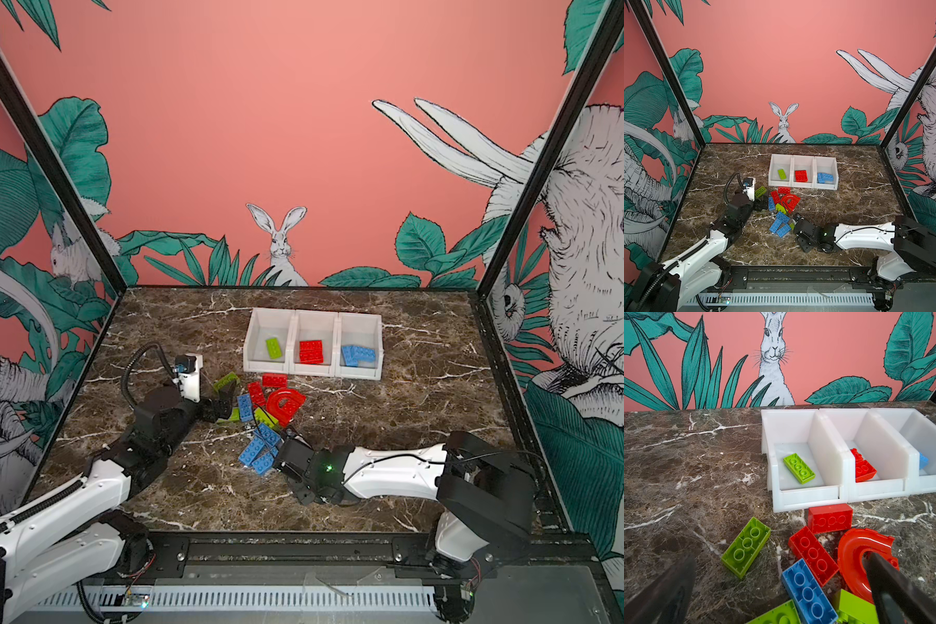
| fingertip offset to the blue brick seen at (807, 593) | Right 3.4 centimetres / down 12.9 centimetres / forward 5.6 centimetres |
